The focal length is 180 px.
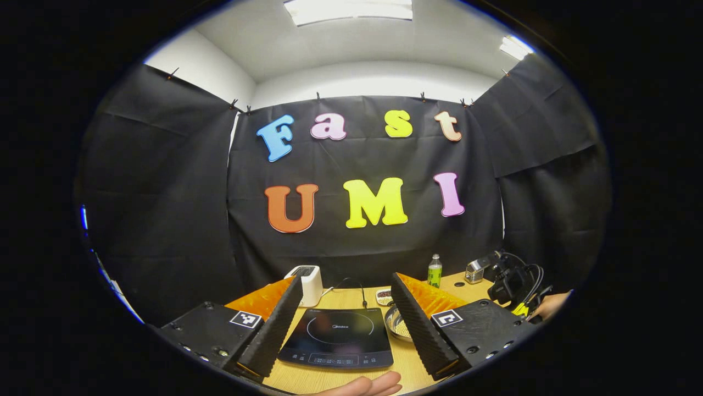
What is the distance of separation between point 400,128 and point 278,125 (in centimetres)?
86.0

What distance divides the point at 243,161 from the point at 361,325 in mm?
1252

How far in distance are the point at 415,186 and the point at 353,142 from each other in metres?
0.487

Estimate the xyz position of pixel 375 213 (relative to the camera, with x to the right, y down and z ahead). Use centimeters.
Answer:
(14.3, 7.9, 96.5)

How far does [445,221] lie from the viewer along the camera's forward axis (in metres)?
0.913

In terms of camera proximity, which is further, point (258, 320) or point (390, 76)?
point (390, 76)

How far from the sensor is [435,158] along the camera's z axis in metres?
0.994

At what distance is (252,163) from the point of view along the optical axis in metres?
1.042

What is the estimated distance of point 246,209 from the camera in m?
0.982

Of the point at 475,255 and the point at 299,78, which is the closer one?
the point at 475,255

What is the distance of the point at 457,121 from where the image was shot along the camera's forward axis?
100.9 centimetres

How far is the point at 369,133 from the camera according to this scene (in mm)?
1057

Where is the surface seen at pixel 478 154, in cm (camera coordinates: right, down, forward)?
(90.1, -36.6, 94.7)

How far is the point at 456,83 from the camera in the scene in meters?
1.371

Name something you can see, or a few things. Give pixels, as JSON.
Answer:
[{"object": "cooktop", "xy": [338, 335]}, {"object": "pot", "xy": [399, 325]}]

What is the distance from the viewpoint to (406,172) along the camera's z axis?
1.010m

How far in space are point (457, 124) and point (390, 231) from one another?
1.013m
